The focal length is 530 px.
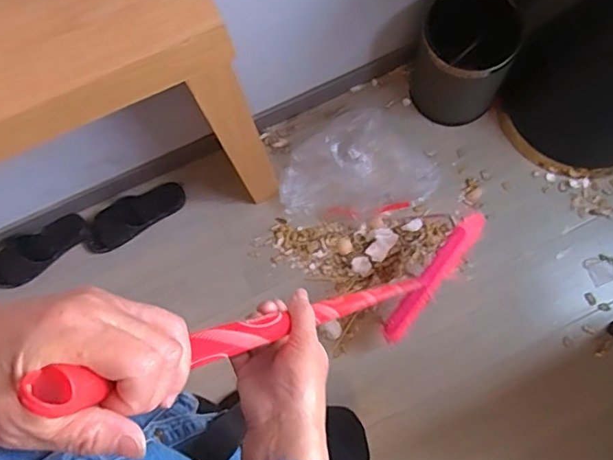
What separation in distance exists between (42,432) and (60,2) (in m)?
0.68

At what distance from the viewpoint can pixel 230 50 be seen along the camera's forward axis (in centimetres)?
76.8

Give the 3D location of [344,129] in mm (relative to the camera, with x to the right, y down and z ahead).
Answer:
(90, -234, 1252)

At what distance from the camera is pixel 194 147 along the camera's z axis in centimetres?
135.8

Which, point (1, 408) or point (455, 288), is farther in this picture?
point (455, 288)

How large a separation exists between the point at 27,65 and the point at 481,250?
955mm

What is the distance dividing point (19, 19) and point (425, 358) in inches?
37.85

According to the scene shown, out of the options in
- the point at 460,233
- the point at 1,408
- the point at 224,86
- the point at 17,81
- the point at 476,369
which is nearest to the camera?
the point at 1,408

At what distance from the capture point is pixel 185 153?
1.36 metres

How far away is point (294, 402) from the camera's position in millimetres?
391

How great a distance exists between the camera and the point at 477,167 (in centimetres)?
127.4

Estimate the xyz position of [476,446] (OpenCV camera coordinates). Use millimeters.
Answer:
(376, 480, 1147)

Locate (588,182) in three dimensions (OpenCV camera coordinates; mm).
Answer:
(650, -108, 1195)

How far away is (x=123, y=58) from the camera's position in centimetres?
72.6

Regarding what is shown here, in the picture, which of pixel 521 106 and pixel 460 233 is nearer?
pixel 460 233

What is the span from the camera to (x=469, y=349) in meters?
1.17

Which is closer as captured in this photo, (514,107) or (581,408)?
(581,408)

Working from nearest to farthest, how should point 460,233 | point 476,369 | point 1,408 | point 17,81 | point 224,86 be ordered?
point 1,408 < point 17,81 < point 224,86 < point 460,233 < point 476,369

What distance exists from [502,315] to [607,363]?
23.3 cm

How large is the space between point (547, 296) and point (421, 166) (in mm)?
410

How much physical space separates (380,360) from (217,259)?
18.38 inches

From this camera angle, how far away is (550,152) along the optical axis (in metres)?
1.23

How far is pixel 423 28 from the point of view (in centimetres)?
122.4
